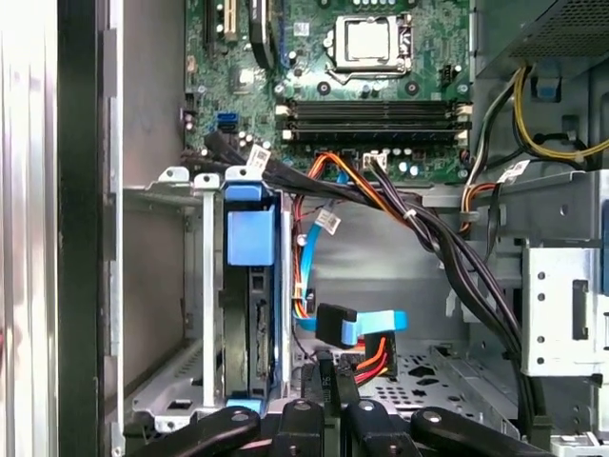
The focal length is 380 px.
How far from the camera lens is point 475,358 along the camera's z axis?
30.9 centimetres

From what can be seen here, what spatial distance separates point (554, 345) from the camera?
0.574 feet

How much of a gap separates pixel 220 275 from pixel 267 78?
0.202 m

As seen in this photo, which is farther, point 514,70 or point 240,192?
point 514,70

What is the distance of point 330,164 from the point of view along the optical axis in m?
0.315

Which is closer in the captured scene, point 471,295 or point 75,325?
point 75,325

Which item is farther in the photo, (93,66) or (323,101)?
(323,101)

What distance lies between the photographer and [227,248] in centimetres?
18.2

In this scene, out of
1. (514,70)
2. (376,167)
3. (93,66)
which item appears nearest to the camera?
(93,66)

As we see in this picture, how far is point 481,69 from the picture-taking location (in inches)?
12.56

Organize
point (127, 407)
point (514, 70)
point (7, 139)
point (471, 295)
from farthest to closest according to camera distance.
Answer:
point (7, 139), point (514, 70), point (471, 295), point (127, 407)

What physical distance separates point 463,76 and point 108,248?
304 mm

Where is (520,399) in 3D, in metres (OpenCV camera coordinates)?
(0.113, 0.087, 0.195)

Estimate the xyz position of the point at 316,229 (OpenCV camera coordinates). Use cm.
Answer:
(0.9, -0.2, 28.6)

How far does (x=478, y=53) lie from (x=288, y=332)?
0.291 m

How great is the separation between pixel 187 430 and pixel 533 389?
160 millimetres

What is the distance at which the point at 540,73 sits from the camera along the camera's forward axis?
31.7cm

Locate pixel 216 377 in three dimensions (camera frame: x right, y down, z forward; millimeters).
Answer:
(-45, 74, 191)

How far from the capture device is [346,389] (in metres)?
0.129

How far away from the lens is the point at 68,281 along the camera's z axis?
0.168 meters

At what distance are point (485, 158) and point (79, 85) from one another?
29.2cm

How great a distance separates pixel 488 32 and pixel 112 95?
291 mm

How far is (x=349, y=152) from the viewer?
11.70 inches
